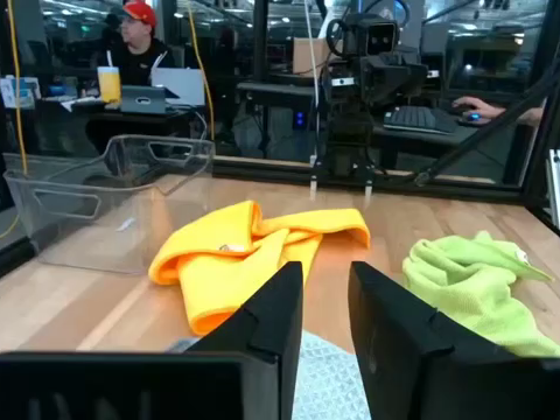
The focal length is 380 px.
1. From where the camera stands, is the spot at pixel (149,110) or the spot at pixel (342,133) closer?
the spot at pixel (342,133)
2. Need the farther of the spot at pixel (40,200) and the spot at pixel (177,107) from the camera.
the spot at pixel (177,107)
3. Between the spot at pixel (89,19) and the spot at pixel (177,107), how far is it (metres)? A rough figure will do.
1.7 m
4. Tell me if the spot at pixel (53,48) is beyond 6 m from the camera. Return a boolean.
false
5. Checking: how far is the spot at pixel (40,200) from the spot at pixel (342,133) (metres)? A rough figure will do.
0.5 m
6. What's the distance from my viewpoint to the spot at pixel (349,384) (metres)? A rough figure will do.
0.3 m
